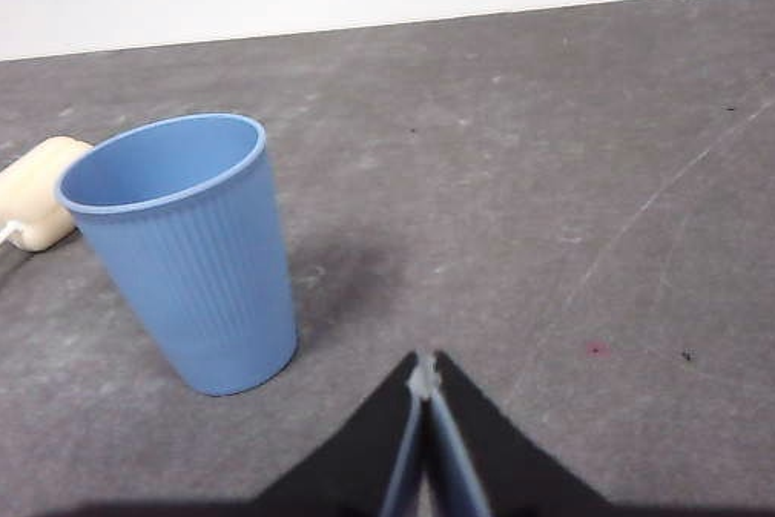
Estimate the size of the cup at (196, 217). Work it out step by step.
Actual span ≈ 12.4 cm
Opposite edges: (137, 128), (290, 360)
Apparent span = sqrt((290 - 137)^2 + (360 - 128)^2) = 278 px
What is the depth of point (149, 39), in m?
0.816
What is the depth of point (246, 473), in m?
0.271
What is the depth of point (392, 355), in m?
0.315
